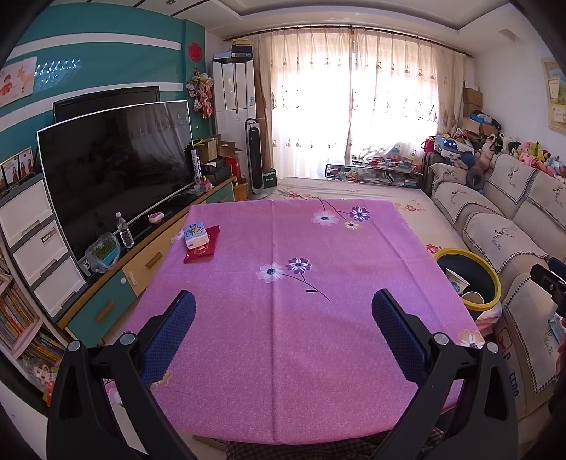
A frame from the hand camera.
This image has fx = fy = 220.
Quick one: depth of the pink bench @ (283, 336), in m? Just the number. 0.286
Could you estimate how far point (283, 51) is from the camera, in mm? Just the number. 2173
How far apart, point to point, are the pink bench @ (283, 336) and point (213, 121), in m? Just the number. 2.709
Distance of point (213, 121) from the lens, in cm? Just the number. 235.4
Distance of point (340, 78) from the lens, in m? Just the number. 2.243
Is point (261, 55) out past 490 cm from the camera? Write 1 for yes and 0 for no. 0
